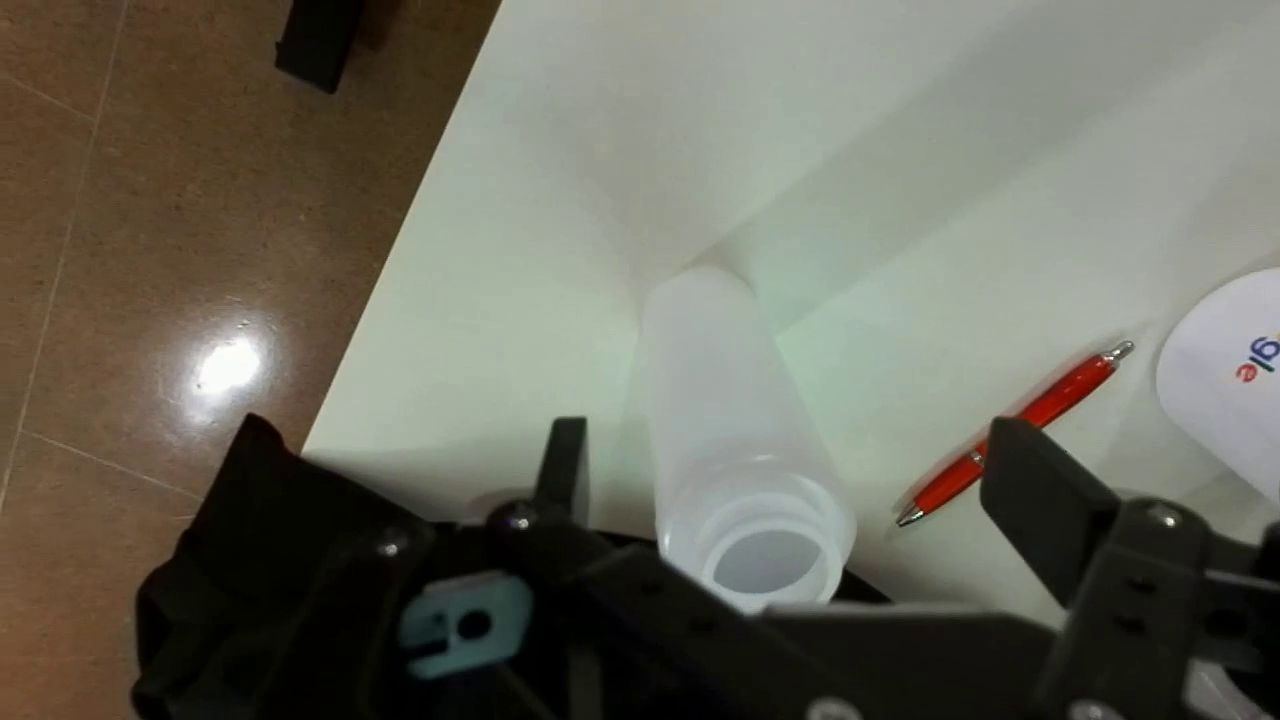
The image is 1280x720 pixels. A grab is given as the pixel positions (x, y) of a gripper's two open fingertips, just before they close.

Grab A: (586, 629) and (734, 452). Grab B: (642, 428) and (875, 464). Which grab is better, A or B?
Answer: B

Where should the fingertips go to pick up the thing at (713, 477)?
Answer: [[600, 478], [892, 478]]

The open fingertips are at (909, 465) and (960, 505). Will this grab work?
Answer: Yes

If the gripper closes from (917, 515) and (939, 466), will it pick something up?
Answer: No

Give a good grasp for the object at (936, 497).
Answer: [[903, 470], [952, 510]]

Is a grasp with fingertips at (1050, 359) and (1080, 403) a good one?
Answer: Yes

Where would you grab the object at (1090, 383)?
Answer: [[1045, 335], [1095, 417]]

